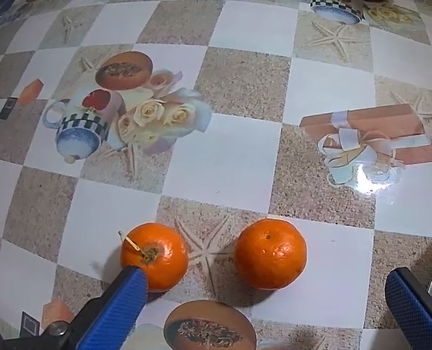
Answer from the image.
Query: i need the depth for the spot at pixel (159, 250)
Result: Somewhere near 0.137 m.
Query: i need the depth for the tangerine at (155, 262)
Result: Somewhere near 0.135 m.
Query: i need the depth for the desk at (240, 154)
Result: Somewhere near 0.182 m.
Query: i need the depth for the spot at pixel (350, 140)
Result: Somewhere near 0.176 m.
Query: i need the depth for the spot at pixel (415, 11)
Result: Somewhere near 0.220 m.
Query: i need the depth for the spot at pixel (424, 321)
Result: Somewhere near 0.065 m.
